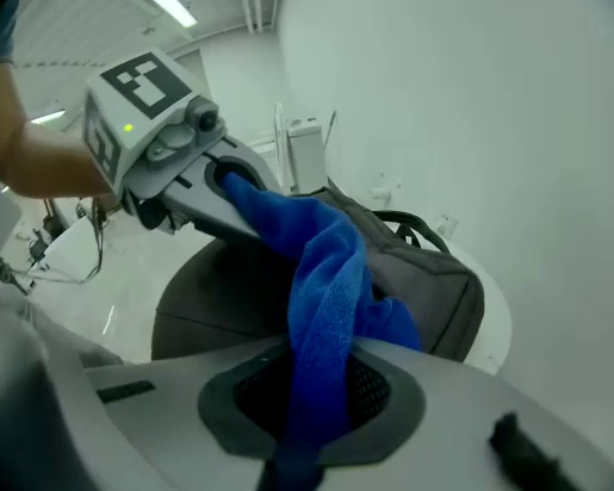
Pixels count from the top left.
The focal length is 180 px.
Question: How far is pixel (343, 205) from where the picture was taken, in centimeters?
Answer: Around 27.9cm.

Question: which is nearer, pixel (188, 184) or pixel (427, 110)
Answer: Pixel (188, 184).

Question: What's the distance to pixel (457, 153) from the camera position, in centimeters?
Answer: Around 38.4cm.

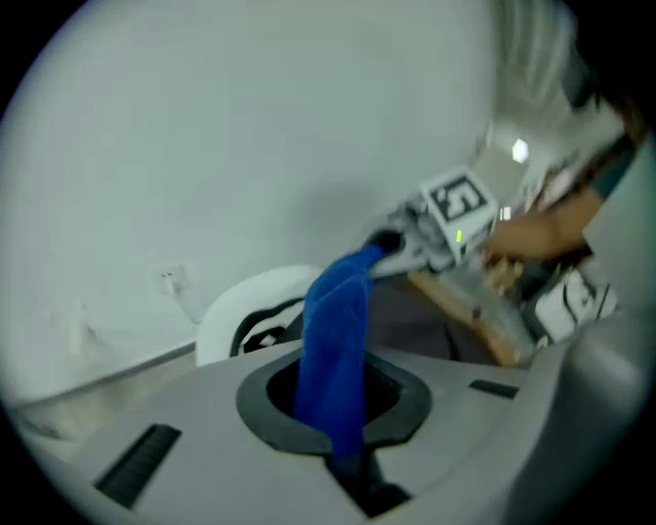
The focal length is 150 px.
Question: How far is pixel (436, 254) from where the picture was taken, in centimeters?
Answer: Around 15.4cm.

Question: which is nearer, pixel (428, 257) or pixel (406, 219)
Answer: Pixel (428, 257).

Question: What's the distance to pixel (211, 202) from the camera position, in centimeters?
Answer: Around 27.7cm.

